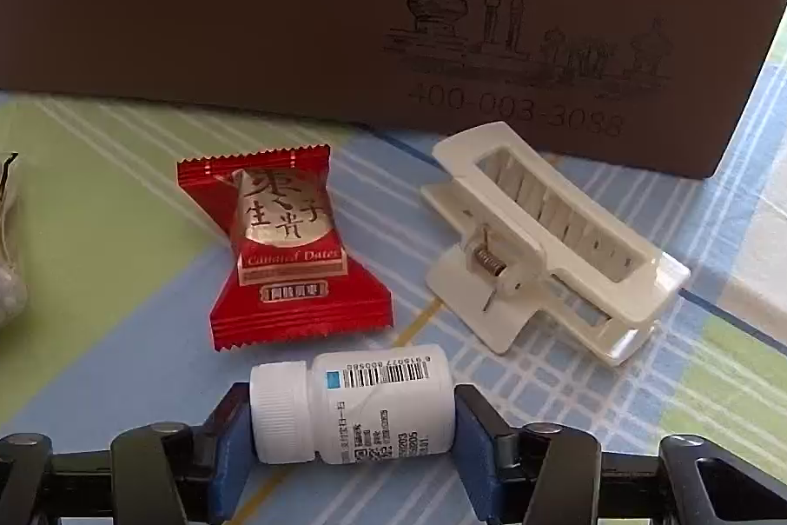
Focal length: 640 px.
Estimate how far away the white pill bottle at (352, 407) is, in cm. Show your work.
True size ~ 2.2 cm
Endpoints: (348, 352), (357, 462)
Size in the image = sqrt((357 - 348)**2 + (462 - 352)**2) = 110 px
Distance from the camera = focal length * true size / size in the image = 640 * 2.2 / 110 = 12.8 cm
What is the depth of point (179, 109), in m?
0.241
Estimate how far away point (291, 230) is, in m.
0.165
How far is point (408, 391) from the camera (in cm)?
11.8
